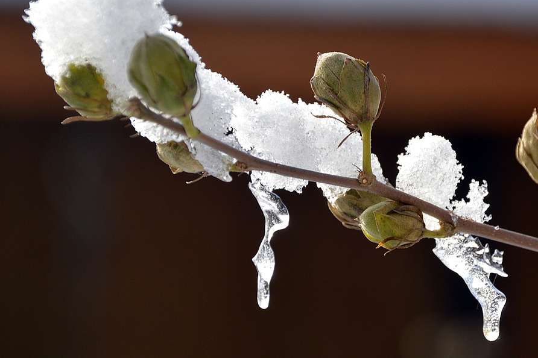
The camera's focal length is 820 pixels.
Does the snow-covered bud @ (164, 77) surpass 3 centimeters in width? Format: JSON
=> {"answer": false}
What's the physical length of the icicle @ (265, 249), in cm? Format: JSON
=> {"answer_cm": 3.2}
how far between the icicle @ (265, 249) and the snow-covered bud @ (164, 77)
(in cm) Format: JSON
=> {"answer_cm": 6.4}
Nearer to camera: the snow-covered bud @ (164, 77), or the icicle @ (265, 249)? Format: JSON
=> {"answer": "snow-covered bud"}
